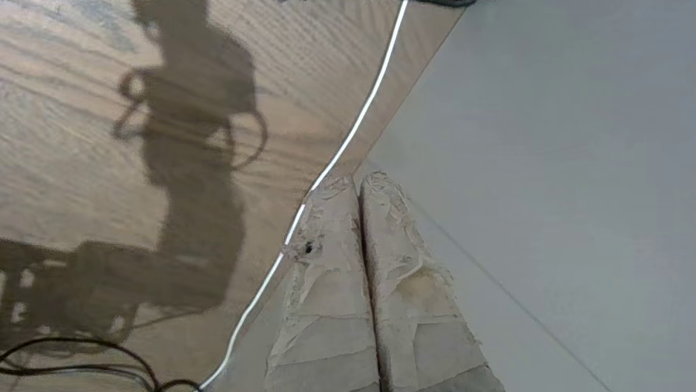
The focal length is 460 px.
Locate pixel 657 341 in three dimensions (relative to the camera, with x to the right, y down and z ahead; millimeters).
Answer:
(250, 119, 380)

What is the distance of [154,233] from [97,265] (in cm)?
9.5

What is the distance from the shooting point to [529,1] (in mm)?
607

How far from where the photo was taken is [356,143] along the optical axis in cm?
72.1

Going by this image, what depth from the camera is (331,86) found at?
653 mm

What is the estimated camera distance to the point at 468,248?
1.775 ft

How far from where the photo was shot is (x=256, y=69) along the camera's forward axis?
592 millimetres

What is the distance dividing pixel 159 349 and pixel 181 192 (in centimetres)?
32.6

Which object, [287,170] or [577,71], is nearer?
[577,71]

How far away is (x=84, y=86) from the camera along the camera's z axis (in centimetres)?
51.1

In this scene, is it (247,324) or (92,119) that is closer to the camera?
(92,119)

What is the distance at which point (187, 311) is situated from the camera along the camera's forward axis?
2.467ft

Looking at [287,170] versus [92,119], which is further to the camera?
[287,170]

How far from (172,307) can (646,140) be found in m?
0.681

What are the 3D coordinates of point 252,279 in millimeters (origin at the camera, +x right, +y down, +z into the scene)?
(-167, 144, 773)

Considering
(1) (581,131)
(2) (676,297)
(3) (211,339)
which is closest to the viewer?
(2) (676,297)

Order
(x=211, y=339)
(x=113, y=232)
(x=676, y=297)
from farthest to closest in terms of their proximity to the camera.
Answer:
1. (x=211, y=339)
2. (x=113, y=232)
3. (x=676, y=297)

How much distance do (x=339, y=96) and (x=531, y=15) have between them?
264mm

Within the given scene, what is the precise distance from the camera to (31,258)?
58.5 cm

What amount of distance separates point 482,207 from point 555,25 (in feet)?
0.761

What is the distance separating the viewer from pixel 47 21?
46.4 centimetres

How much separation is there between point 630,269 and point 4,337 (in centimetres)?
80.1

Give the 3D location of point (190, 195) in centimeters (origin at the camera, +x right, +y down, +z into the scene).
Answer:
(-22.7, 0.0, 64.1)
